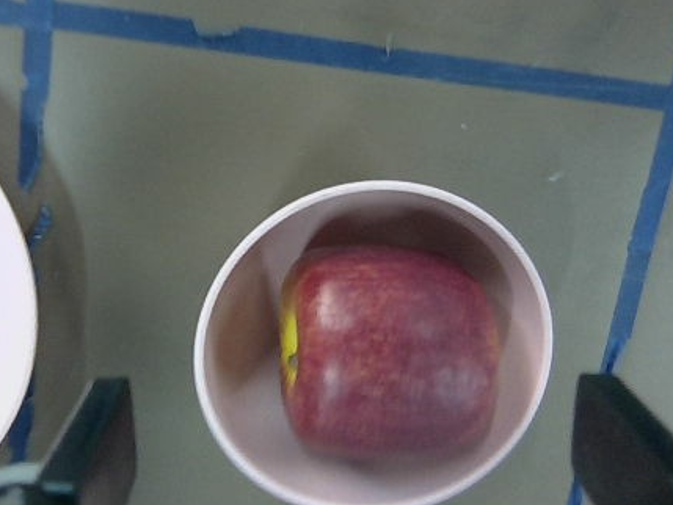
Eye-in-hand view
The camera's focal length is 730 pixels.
The apple located at (388, 333): how wide? (Unit: centimetres)
7.0 centimetres
quick check: the bowl located at (396, 212) or the apple located at (388, 333) closer to cam?
The apple
